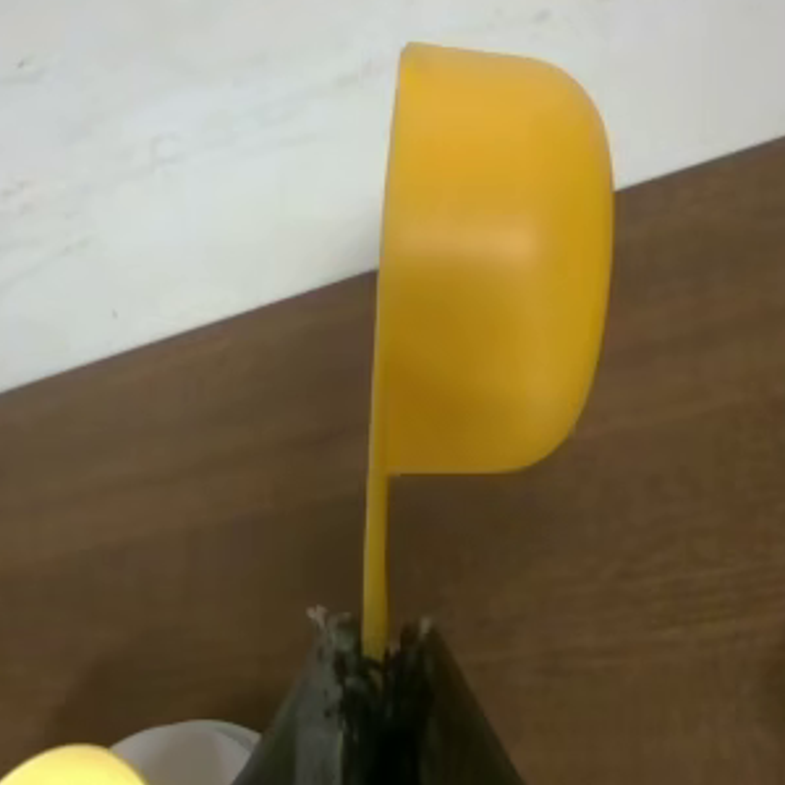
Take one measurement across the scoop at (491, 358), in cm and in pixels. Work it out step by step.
Physical size ~ 2.9 cm
Endpoints: (376, 348), (595, 368)
Size in the image = sqrt((595 - 376)**2 + (368 - 348)**2) = 220 px
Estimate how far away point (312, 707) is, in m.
0.070
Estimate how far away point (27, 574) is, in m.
0.511
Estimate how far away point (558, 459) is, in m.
0.390
